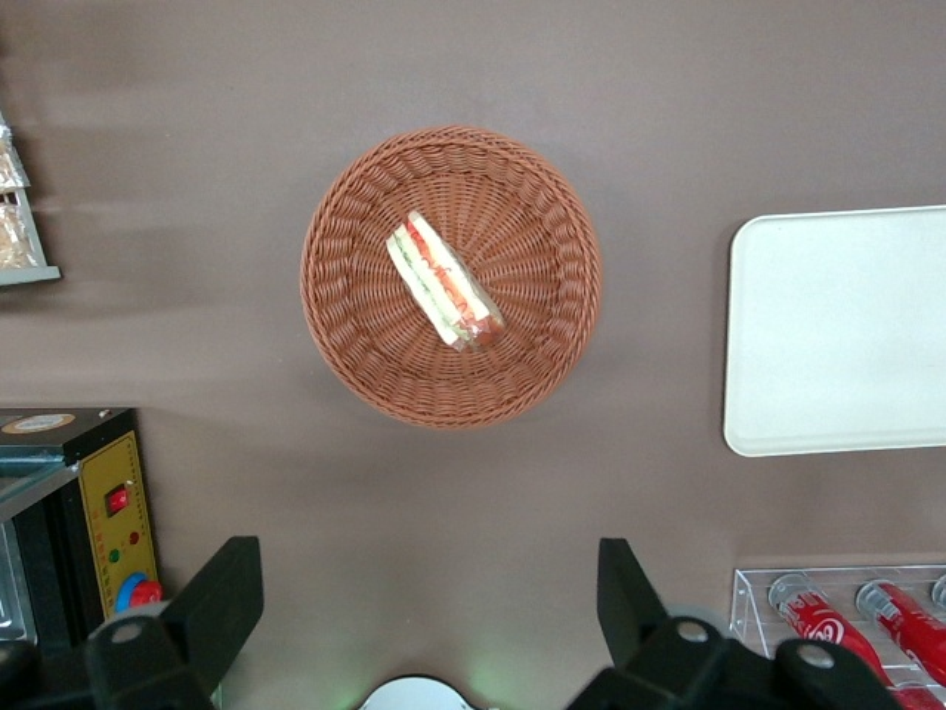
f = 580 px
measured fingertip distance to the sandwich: 37.3 centimeters
